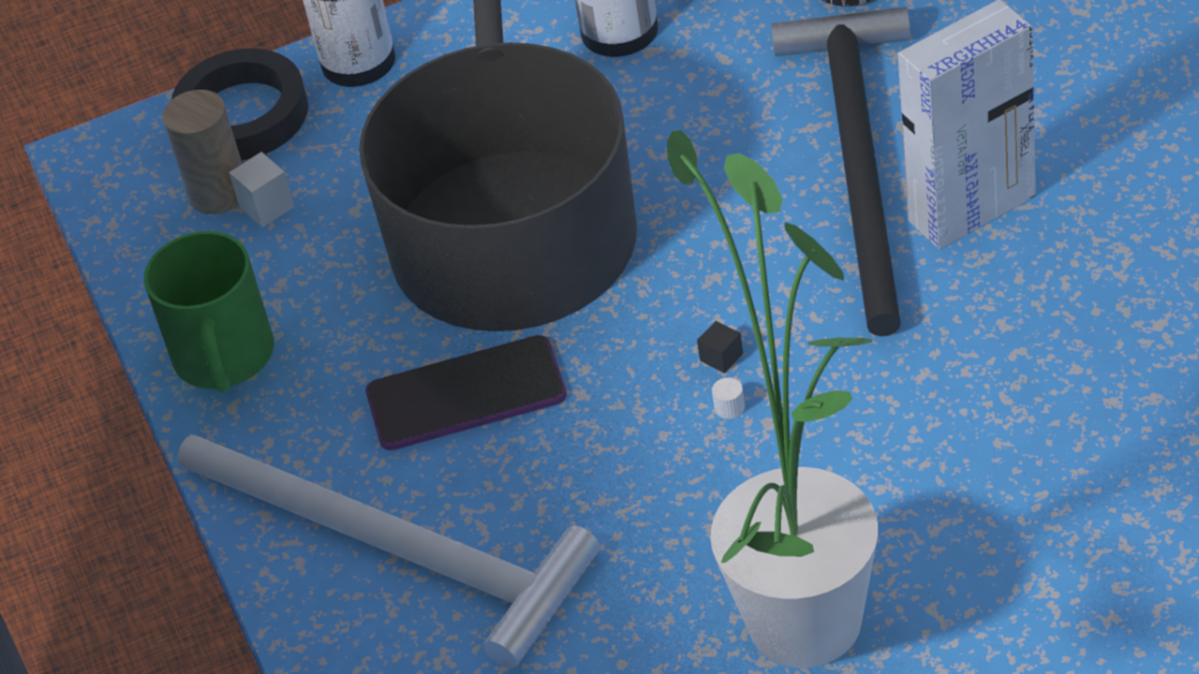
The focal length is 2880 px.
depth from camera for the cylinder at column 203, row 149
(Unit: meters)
Roughly 2.25 m
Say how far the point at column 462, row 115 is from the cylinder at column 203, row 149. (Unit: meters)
Roughly 0.20 m
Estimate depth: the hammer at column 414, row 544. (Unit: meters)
Roughly 2.02 m
